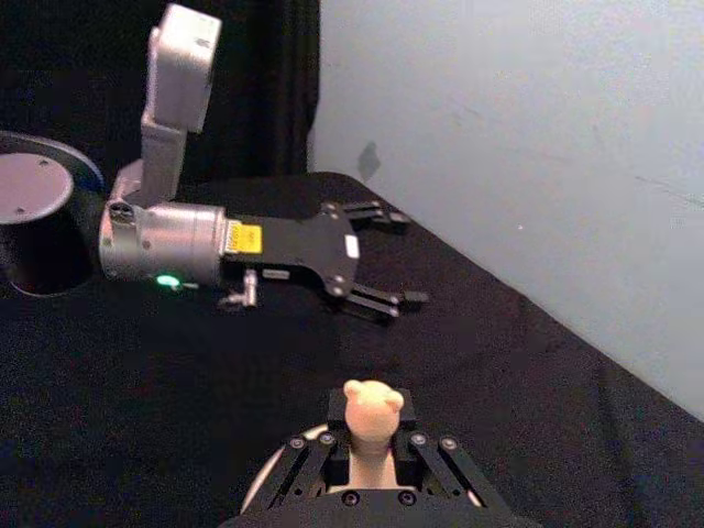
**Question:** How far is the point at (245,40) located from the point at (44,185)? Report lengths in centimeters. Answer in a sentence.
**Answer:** The point at (44,185) lies at a distance from the point at (245,40) of about 67.4 cm.

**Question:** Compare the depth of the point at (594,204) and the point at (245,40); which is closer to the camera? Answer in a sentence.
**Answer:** In the comparison between the point at (594,204) and the point at (245,40), the closer to the camera is the point at (594,204).

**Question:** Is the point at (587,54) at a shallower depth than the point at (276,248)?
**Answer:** nope

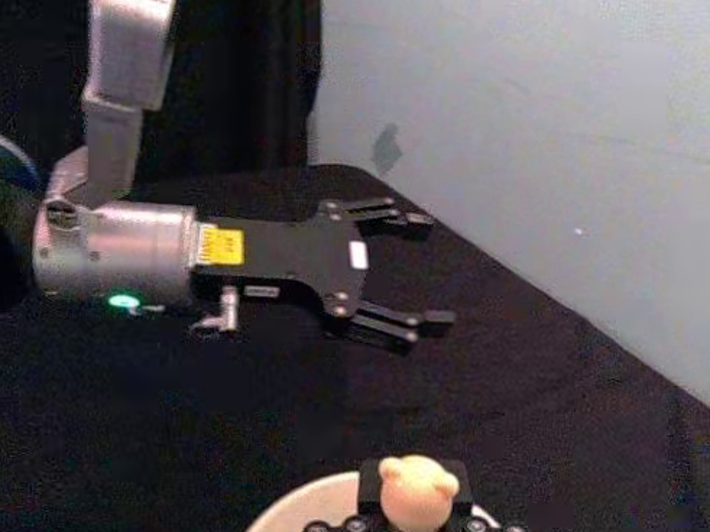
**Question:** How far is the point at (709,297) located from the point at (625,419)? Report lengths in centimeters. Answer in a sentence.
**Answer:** The point at (625,419) lies at a distance from the point at (709,297) of about 12.0 cm.

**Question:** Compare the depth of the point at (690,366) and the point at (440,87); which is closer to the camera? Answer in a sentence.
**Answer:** In the comparison between the point at (690,366) and the point at (440,87), the closer to the camera is the point at (690,366).

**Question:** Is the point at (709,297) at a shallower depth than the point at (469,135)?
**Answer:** yep

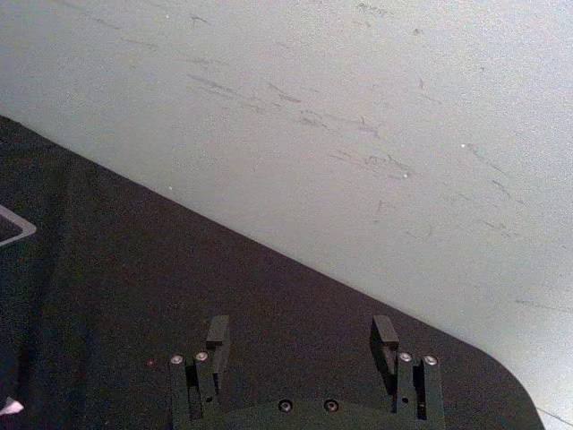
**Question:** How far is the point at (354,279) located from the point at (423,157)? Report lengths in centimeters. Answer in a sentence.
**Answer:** The point at (423,157) lies at a distance from the point at (354,279) of about 16.8 cm.

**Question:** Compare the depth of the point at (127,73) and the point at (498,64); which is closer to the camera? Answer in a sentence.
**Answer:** In the comparison between the point at (127,73) and the point at (498,64), the closer to the camera is the point at (498,64).

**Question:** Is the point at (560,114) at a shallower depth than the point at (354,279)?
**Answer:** yep

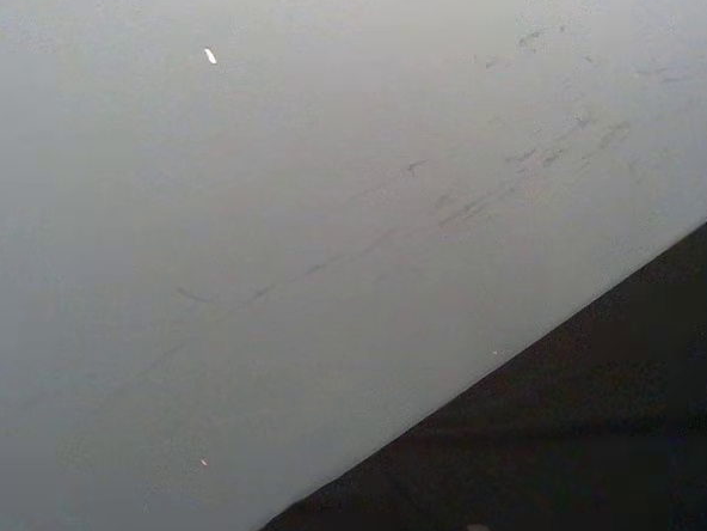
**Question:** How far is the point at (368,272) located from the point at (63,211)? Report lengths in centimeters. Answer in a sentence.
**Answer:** The point at (63,211) lies at a distance from the point at (368,272) of about 22.3 cm.

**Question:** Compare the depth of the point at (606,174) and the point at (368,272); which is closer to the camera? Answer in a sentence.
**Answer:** In the comparison between the point at (606,174) and the point at (368,272), the closer to the camera is the point at (368,272).

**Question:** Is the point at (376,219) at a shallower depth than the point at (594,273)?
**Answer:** yep

